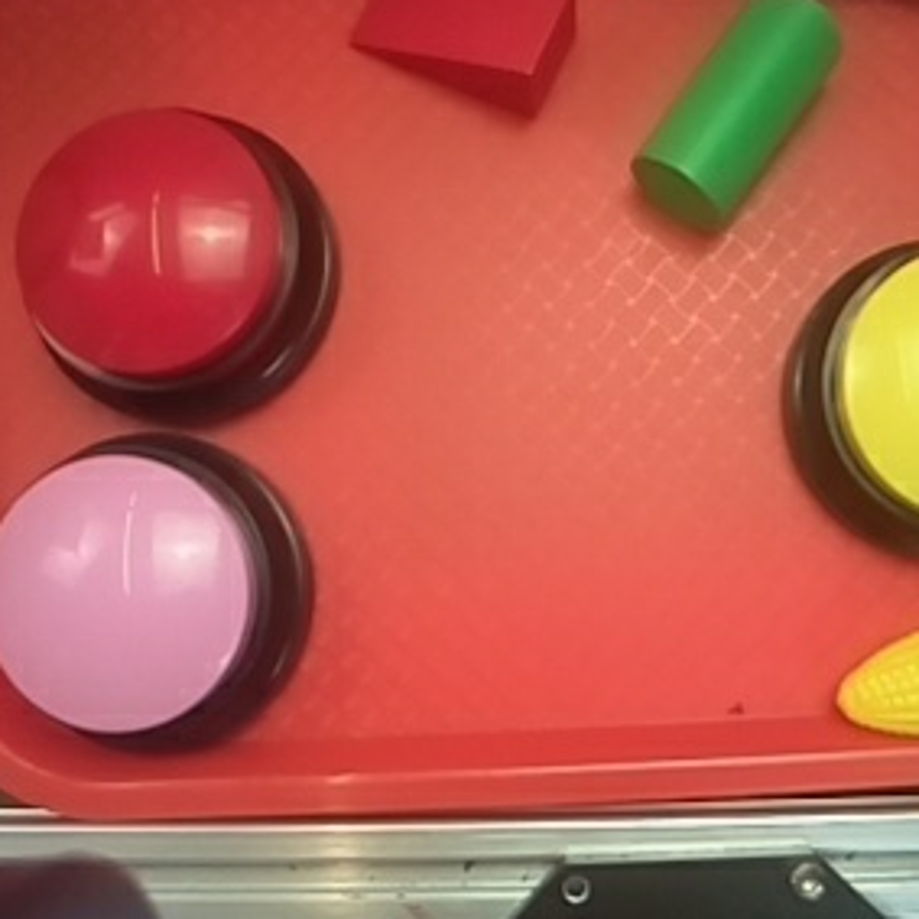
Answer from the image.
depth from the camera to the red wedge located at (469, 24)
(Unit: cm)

30

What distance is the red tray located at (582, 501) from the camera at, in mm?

302

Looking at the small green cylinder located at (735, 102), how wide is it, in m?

0.03

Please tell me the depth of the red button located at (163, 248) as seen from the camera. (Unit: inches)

11

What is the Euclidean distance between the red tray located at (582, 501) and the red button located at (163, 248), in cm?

13

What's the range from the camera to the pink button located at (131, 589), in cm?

26

